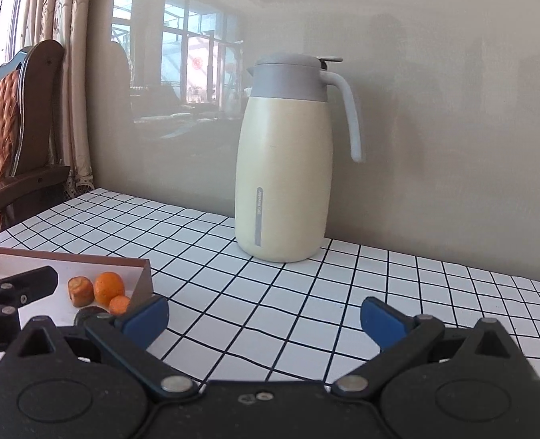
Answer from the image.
Tell me the distance from the viewpoint to the point at (195, 206).
a: 8 inches
b: 13 inches
c: 24 inches
-> c: 24 inches
If I drew a straight line from the point at (215, 10) to the point at (195, 206), how long would it be?
a: 10 inches
b: 16 inches
c: 7 inches
-> b: 16 inches
Could you estimate how far the point at (284, 149) is from the camera?
a: 10 inches
b: 14 inches
c: 7 inches
-> b: 14 inches
Depth to the point at (215, 10), please.
a: 17 inches
b: 5 inches
c: 8 inches
d: 11 inches
-> a: 17 inches
